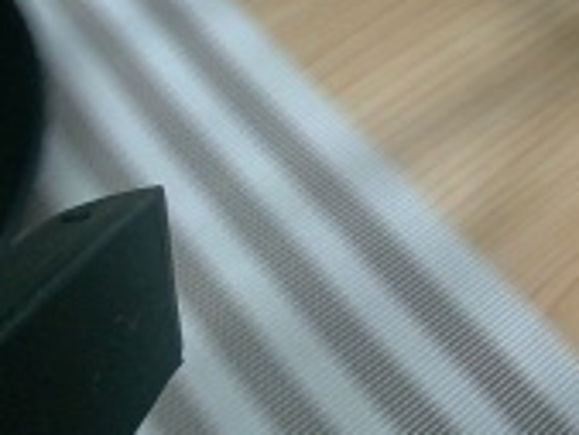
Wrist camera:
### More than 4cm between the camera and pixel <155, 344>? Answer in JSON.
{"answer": true}

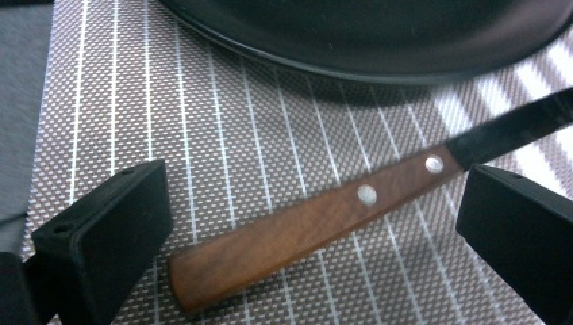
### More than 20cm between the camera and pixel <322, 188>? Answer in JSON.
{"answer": false}

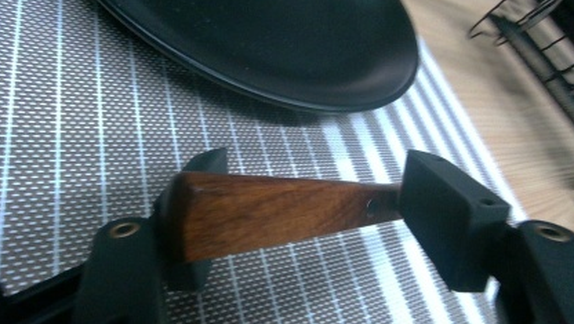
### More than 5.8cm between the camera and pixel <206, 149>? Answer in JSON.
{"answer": true}

